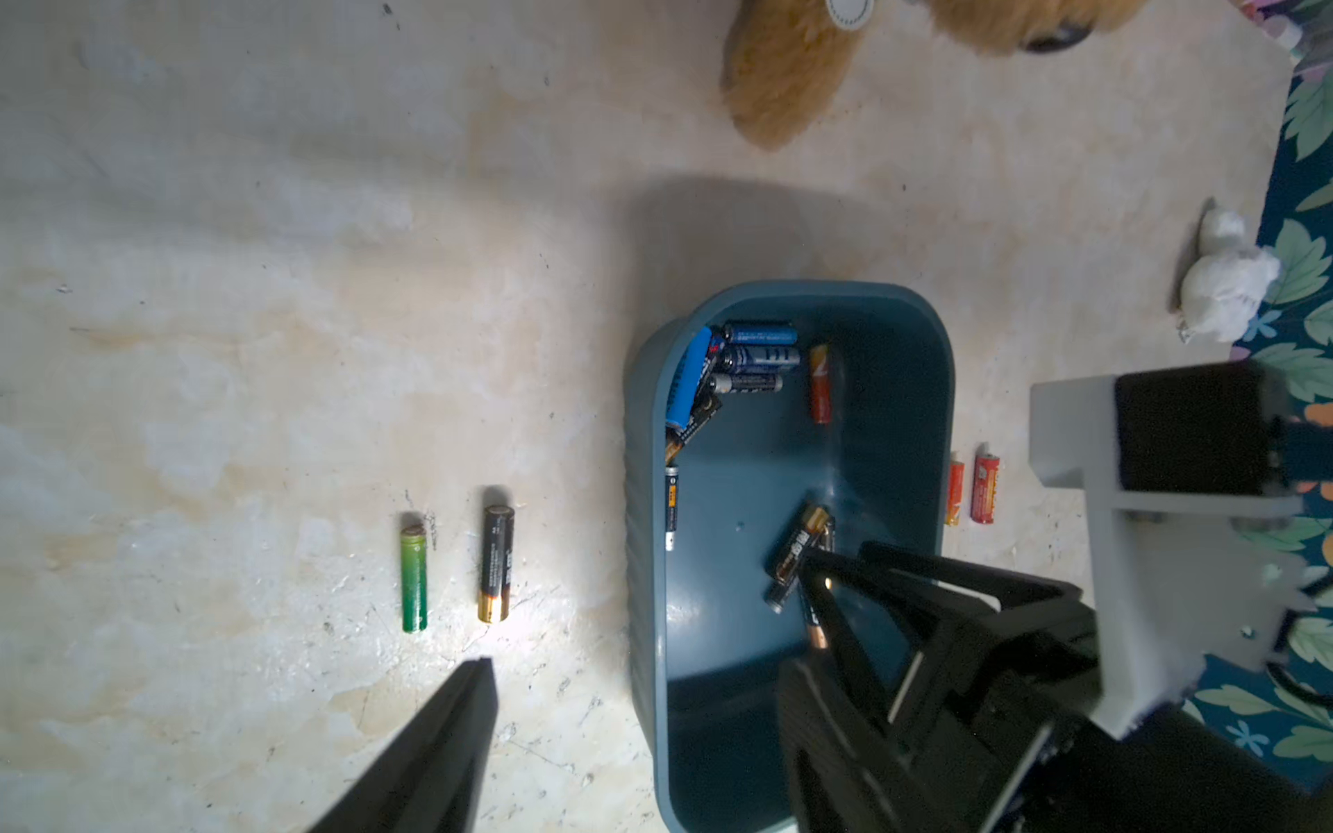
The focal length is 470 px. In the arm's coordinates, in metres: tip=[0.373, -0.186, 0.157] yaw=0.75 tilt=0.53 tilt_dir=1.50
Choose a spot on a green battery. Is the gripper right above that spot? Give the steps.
Green battery: pixel (414, 536)
Going straight down, the gripper lands at: (533, 498)
Offset right in the picture ≈ -0.052 m
Offset up in the picture ≈ -0.008 m
Picture right, in the arm's axes = (cos(yaw), sin(yaw)) = (cos(0.75), sin(0.75)) = (0.732, 0.682)
Picture up, in the arm's axes = (-sin(yaw), cos(yaw)) = (-0.682, 0.732)
Move = offset right × picture right + offset up × picture up = -0.052 × (0.732, 0.682) + (-0.008) × (-0.682, 0.732) = (-0.033, -0.041) m
Goal = tip + move = (0.373, -0.186) + (-0.033, -0.041) = (0.340, -0.227) m
Distance to move = √((-0.033)² + (-0.041)²) = 0.053 m
Lined up (within 0.02 m)? 0.053 ≥ 0.02, so no
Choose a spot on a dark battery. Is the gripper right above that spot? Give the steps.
Dark battery: pixel (497, 518)
Going straight down, the gripper lands at: (533, 498)
Offset right in the picture ≈ -0.018 m
Offset up in the picture ≈ -0.003 m
Picture right, in the arm's axes = (cos(yaw), sin(yaw)) = (cos(0.75), sin(0.75)) = (0.732, 0.682)
Picture up, in the arm's axes = (-sin(yaw), cos(yaw)) = (-0.682, 0.732)
Move = offset right × picture right + offset up × picture up = -0.018 × (0.732, 0.682) + (-0.003) × (-0.682, 0.732) = (-0.011, -0.014) m
Goal = tip + move = (0.373, -0.186) + (-0.011, -0.014) = (0.362, -0.200) m
Distance to move = √((-0.011)² + (-0.014)²) = 0.018 m
Lined up (within 0.02 m)? 0.018 < 0.02, so yes
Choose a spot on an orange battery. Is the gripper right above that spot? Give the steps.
Orange battery: pixel (988, 464)
Going straight down, the gripper lands at: (533, 498)
Offset right in the picture ≈ 0.324 m
Offset up in the picture ≈ -0.010 m, ignoring height (the point only appears above the landing spot because of the viewpoint)
Picture right, in the arm's axes = (cos(yaw), sin(yaw)) = (cos(0.75), sin(0.75)) = (0.732, 0.682)
Picture up, in the arm's axes = (-sin(yaw), cos(yaw)) = (-0.682, 0.732)
Move = offset right × picture right + offset up × picture up = 0.324 × (0.732, 0.682) + (-0.010) × (-0.682, 0.732) = (0.244, 0.214) m
Goal = tip + move = (0.373, -0.186) + (0.244, 0.214) = (0.617, 0.028) m
Distance to move = √(0.244² + 0.214²) = 0.325 m
Lined up (within 0.02 m)? 0.325 ≥ 0.02, so no
